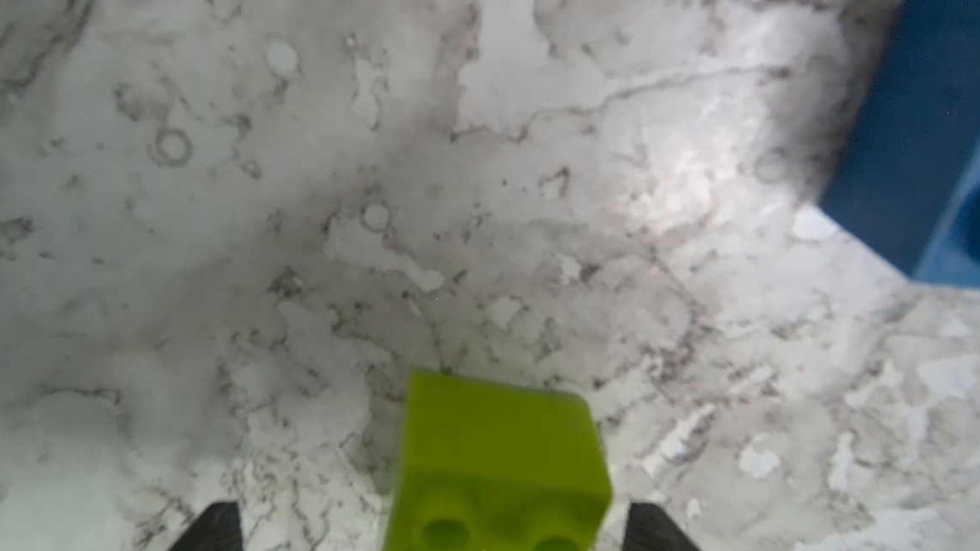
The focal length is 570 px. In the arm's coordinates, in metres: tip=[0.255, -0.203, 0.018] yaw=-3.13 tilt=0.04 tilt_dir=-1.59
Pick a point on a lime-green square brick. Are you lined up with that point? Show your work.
Lime-green square brick: at (503, 497)
Going straight down, the gripper lands at: (423, 531)
Gap right in the image ≈ 0.012 m
Gap up in the image ≈ 0.017 m
Image right, in the arm's axes = (cos(yaw), sin(yaw)) = (cos(-3.13), sin(-3.13)) = (-1.000, -0.012)
Image up, in the arm's axes = (-sin(yaw), cos(yaw)) = (0.012, -1.000)
Move = gap right × image right + gap up × image up = 0.012 × (-1.000, -0.012) + 0.017 × (0.012, -1.000) = (-0.012, -0.017) m
New position = tip + move = (0.255, -0.203) + (-0.012, -0.017) = (0.243, -0.220) m
Length of the move = √((-0.012)² + (-0.017)²) = 0.021 m
Lined up (within 0.02 m)? 0.021 ≥ 0.02, so no
